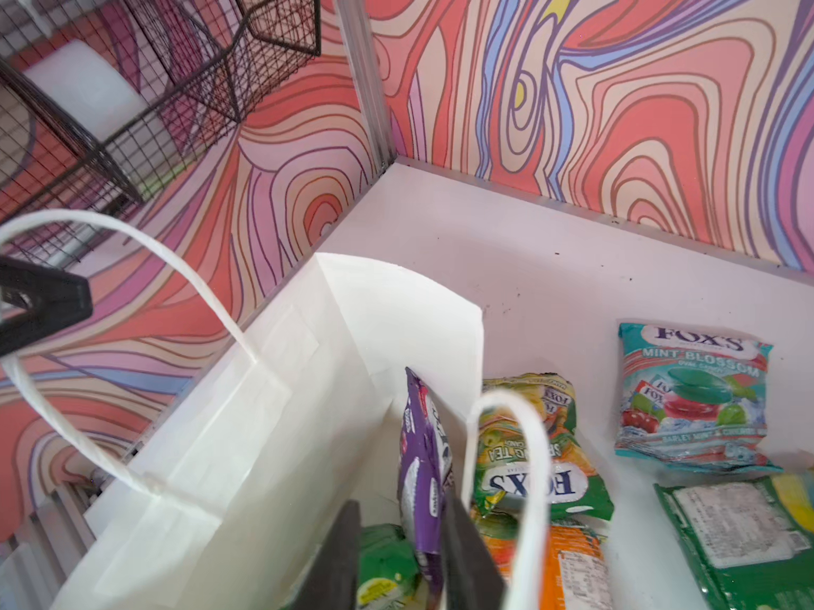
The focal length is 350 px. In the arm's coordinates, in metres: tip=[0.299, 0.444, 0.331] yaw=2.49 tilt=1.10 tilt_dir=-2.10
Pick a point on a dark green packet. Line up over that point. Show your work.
Dark green packet: at (786, 549)
Where the gripper would land: (466, 565)
Error right in the image ≈ 0.254 m
Error up in the image ≈ 0.006 m
Image right, in the arm's axes = (cos(yaw), sin(yaw)) = (cos(2.49), sin(2.49)) = (-0.795, 0.606)
Image up, in the arm's axes = (-sin(yaw), cos(yaw)) = (-0.606, -0.795)
Move = error right · image right + error up · image up = 0.254 · (-0.795, 0.606) + 0.006 · (-0.606, -0.795) = (-0.206, 0.149) m
New position = tip + move = (0.299, 0.444) + (-0.206, 0.149) = (0.093, 0.593) m
Distance to move = √((-0.206)² + 0.149²) = 0.254 m
Lined up before the move (within 0.02 m)? 0.254 ≥ 0.02, so no
